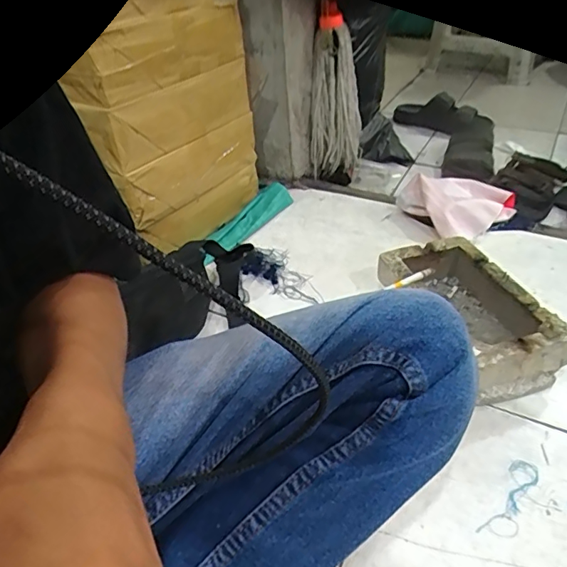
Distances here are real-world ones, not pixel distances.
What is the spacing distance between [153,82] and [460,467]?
0.591 m

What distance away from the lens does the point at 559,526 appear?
45.2 centimetres

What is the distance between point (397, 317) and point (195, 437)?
0.152 m

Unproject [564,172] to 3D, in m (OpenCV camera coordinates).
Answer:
(0.687, -0.272, 1.217)

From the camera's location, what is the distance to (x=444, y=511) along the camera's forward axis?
1.522 feet

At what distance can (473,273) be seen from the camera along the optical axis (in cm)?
63.4

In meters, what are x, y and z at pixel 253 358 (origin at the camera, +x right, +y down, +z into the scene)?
(-0.021, 0.053, 0.350)

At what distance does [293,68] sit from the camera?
34.83 inches

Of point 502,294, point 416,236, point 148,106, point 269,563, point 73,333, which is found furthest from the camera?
point 416,236

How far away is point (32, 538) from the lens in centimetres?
14.7

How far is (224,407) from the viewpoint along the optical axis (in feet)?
1.067

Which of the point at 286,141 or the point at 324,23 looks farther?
the point at 286,141

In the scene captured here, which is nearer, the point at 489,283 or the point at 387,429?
the point at 387,429

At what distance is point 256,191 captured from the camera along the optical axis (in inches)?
35.34

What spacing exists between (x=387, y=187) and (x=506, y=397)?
70.6 cm

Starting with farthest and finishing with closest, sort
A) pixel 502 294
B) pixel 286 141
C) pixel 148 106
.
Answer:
1. pixel 286 141
2. pixel 148 106
3. pixel 502 294

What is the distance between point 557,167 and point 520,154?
147 mm

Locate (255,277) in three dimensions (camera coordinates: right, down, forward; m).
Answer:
(-0.043, -0.009, 0.754)

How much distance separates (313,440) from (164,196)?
52.4 cm

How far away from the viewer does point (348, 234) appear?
31.99 inches

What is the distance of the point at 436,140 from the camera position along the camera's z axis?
1.203m

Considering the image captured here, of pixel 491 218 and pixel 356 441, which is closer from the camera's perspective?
pixel 356 441

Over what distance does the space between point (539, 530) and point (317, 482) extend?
0.275 m
